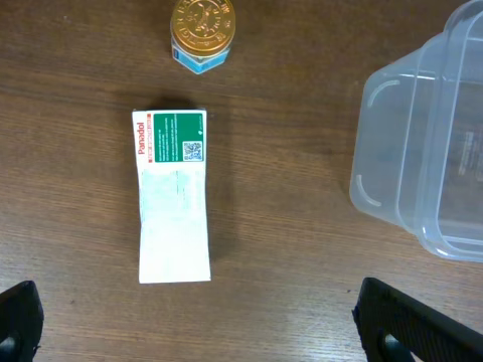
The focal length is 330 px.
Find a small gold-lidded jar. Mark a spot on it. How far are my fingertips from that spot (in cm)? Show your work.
Where the fingertips would meet: at (199, 297), depth: about 9.5 cm
Small gold-lidded jar: at (202, 23), depth: about 19.9 cm
Forward = object depth - fingertip depth = 19.9 - 9.5 = 10.4 cm
Right of the fingertips: about 0.1 cm
Down from the fingertips: about -13.0 cm
Straight-line distance = sqrt(forward^2 + right^2 + down^2) = sqrt(10.4^2 + 0.1^2 + (-13.0)^2) = 16.6 cm
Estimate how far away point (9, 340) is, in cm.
8.0
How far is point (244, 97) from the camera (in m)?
0.254
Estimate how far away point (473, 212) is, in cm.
27.1
